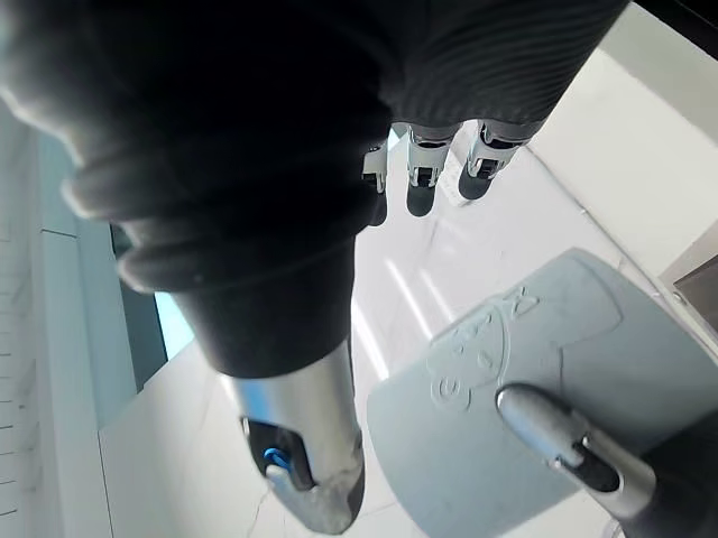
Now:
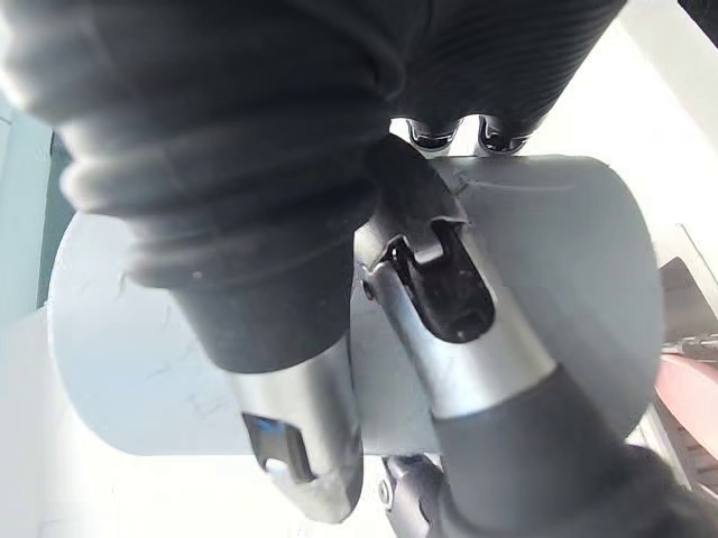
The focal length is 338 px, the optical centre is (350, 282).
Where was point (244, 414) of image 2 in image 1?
on the gripper
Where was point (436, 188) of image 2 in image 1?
moved
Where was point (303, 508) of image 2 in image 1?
on the gripper
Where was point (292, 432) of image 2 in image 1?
moved
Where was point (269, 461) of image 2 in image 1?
on the gripper
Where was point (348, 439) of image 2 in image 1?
on the gripper
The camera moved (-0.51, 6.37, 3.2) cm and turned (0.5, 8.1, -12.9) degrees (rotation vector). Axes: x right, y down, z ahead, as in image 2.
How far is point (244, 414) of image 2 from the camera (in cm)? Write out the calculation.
Same point in image 1: it moves with the camera, so can't triangulate
Estimated depth ≈ 6.9 cm
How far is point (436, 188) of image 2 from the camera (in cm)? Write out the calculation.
Same point in image 1: it moved, so can't triangulate
Estimated depth ≈ 6.9 cm
